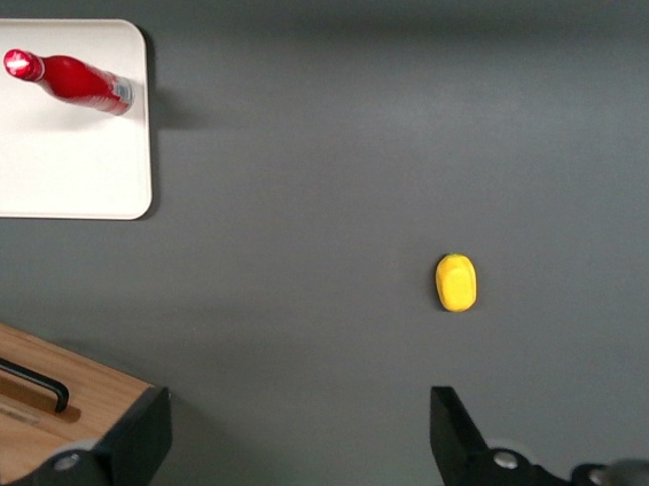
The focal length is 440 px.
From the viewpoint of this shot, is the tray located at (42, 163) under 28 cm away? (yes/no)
no
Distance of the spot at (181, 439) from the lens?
~68.1 cm
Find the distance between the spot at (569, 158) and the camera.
~59.6 cm
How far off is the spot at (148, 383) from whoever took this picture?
~66.7 cm
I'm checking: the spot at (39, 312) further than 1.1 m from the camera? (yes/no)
no
